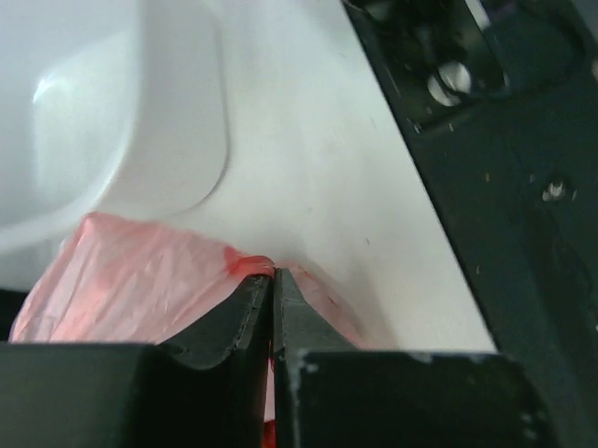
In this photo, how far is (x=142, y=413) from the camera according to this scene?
0.031 metres

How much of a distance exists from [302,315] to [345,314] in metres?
0.246

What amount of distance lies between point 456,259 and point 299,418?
0.973 feet

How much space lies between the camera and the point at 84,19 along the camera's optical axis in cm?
44.5

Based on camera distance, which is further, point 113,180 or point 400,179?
point 400,179

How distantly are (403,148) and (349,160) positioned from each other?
0.145ft

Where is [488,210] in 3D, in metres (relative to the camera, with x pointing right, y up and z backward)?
(0.137, 0.010, -0.295)

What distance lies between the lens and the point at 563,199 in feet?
0.904

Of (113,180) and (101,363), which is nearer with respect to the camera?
(101,363)

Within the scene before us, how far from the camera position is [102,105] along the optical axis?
0.470 metres

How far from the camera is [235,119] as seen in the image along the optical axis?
0.393 m

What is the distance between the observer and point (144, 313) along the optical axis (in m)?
0.181

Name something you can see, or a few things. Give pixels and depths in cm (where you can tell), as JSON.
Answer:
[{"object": "black base rail", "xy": [566, 215], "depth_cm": 27.4}, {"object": "pink bag", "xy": [174, 280]}]

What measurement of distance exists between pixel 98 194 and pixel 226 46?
22.6 cm

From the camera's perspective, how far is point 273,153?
0.373 meters

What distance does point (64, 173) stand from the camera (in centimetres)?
48.8

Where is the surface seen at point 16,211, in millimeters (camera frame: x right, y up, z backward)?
(-343, 15, -477)

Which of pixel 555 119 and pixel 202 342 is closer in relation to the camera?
pixel 202 342
